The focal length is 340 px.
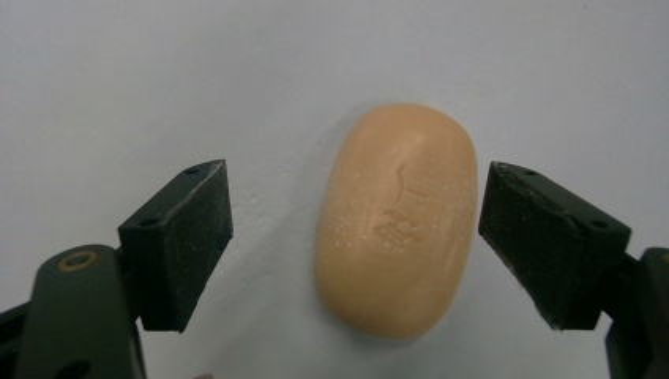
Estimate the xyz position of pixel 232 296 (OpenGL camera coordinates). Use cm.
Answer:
(-4.3, -4.4, -14.3)

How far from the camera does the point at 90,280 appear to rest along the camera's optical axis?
0.210 ft

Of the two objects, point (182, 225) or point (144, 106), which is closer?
point (182, 225)

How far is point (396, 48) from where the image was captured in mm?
166

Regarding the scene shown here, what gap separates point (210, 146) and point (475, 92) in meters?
0.126

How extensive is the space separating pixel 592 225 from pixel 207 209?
0.090m

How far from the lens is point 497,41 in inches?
6.59

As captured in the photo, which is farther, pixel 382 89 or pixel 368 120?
pixel 382 89

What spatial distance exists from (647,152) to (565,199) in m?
0.122

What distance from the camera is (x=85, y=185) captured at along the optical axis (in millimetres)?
151

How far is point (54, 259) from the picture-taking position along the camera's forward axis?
0.228 ft

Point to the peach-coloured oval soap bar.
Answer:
[398, 231]

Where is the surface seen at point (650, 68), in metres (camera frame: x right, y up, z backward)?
(0.154, 0.059, -0.166)

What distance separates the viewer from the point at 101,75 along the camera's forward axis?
161 millimetres

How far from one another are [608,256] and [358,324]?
8.1 cm

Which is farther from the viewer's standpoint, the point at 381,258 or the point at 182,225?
the point at 381,258

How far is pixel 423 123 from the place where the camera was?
0.133 metres

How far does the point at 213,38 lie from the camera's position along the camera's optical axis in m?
0.165
